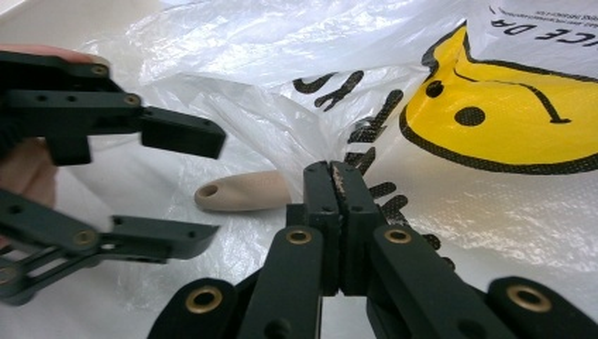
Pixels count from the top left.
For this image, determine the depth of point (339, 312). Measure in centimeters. 14.0 centimeters.
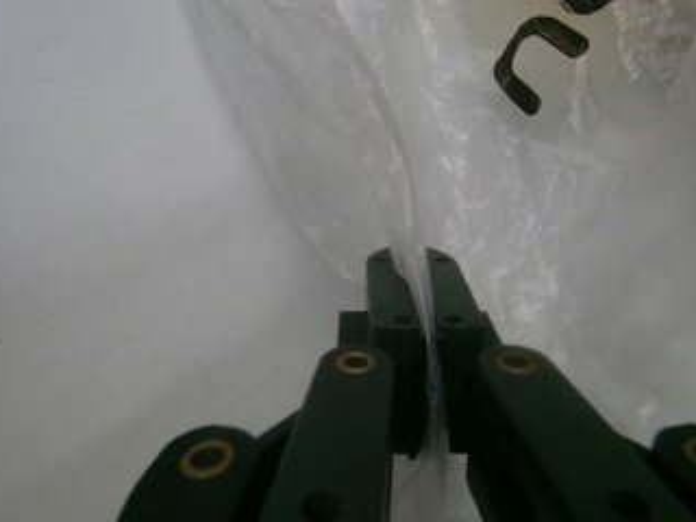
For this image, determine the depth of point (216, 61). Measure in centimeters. 15.9 centimeters.
